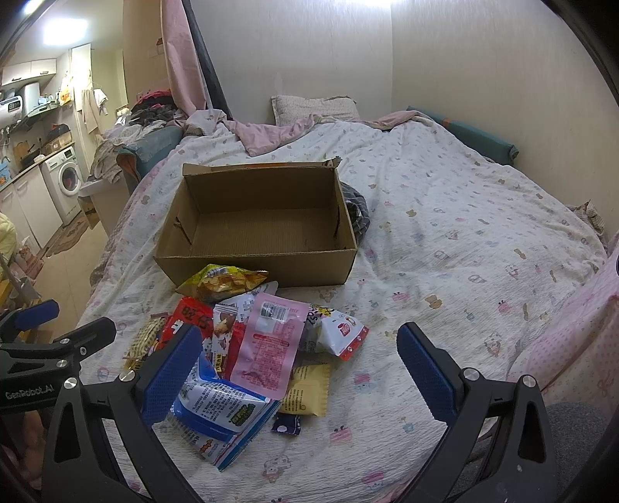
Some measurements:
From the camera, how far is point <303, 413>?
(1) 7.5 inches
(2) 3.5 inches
1
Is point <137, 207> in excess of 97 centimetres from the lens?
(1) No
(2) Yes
1
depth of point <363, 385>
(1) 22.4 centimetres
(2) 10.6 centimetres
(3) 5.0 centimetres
1
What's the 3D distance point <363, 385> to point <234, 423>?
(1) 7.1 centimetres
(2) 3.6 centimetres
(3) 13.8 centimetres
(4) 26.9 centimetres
3
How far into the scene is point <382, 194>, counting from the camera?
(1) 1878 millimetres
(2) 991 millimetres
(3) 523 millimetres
3
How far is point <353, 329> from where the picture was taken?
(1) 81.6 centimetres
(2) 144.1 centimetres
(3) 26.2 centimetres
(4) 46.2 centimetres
3
